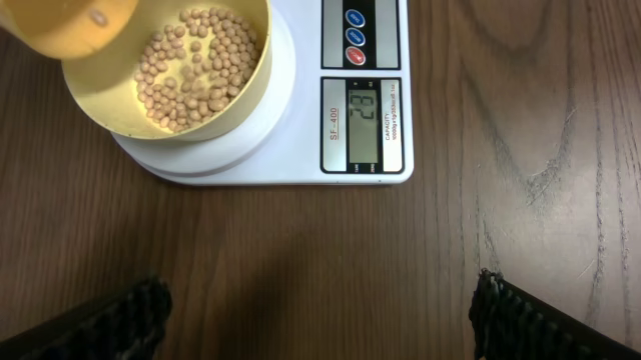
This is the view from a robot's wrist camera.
The yellow scoop at 67,28 vs. the pale yellow bowl at 98,75 — which is nearer the gripper? The yellow scoop
how far till the fingertips are even with the scale at 324,135
Measure in mm. Approximately 138 mm
What's the planar correction from the current tool axis to the scale at 324,135 in mm? Right by 1 mm; up by 3 mm
